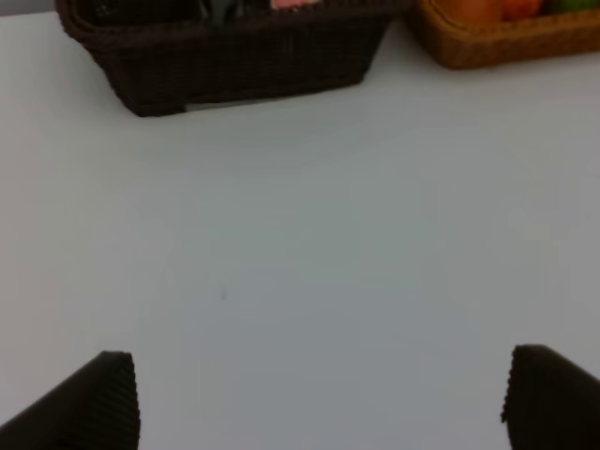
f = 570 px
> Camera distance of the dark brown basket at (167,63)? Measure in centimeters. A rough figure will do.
~44 centimeters
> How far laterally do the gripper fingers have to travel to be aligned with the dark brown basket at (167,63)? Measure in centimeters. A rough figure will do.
left by 11 centimeters
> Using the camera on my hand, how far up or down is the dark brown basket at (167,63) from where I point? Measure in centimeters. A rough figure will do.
up by 2 centimeters
